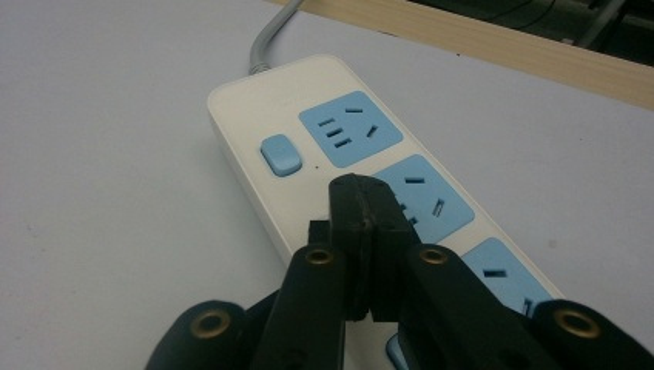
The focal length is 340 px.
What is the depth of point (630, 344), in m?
0.052
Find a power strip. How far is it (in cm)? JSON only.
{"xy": [307, 128], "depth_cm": 13.9}
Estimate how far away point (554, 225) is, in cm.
15.6
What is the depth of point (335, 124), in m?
0.142
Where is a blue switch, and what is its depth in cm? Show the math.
Position in the image: (279, 153)
Edge pixels: (267, 162), (294, 147)
Size in the image = sqrt((294 - 267)**2 + (162 - 147)**2) = 31 px
Physical size ~ 1.2 cm
Distance = focal length * physical size / size in the image = 340 * 1.2 / 31 = 13.2 cm
